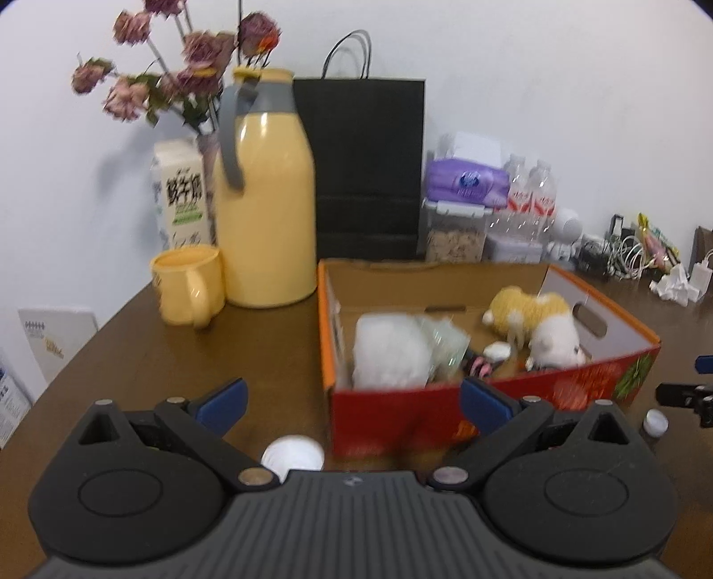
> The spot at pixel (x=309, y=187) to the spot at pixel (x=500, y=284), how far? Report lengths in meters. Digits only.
0.290
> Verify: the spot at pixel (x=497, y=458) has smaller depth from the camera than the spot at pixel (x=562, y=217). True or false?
true
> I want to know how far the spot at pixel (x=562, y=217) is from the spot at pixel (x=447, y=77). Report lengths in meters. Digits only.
0.379
